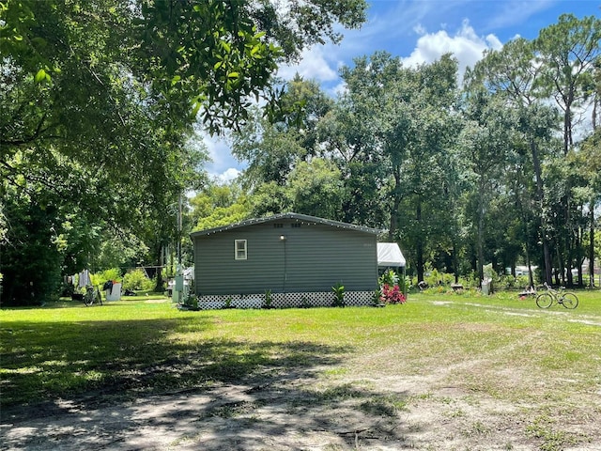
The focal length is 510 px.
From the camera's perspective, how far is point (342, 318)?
14523 millimetres

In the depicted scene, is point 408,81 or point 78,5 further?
point 408,81

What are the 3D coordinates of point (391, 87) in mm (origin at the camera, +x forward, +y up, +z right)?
(37594, 10051, 6621)

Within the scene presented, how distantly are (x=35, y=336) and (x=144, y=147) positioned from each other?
5.06m

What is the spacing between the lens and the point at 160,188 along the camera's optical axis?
9.56 meters

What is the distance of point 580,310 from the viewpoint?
1703 centimetres

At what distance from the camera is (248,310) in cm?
1797

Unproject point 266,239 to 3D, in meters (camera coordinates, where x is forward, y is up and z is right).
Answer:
(19.30, -0.51, -1.29)

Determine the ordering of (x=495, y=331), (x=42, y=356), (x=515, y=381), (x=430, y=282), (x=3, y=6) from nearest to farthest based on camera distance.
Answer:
(x=3, y=6)
(x=515, y=381)
(x=42, y=356)
(x=495, y=331)
(x=430, y=282)

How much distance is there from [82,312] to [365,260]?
414 inches

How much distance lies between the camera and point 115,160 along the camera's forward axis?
874 centimetres

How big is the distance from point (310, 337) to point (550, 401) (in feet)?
19.2

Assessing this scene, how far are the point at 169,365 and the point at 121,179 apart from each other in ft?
12.5

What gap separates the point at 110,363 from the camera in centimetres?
763

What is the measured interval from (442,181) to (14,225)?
1018 inches

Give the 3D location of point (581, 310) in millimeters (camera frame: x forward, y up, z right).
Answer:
(17031, -2813, 9309)

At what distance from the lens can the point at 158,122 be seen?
8266 millimetres

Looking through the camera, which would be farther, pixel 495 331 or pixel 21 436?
pixel 495 331

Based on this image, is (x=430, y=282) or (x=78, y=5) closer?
(x=78, y=5)

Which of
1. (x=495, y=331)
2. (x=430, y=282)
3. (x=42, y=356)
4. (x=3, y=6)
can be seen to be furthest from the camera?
(x=430, y=282)

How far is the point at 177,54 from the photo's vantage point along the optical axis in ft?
14.8

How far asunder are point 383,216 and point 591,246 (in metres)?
15.0

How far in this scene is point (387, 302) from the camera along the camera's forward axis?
20562mm
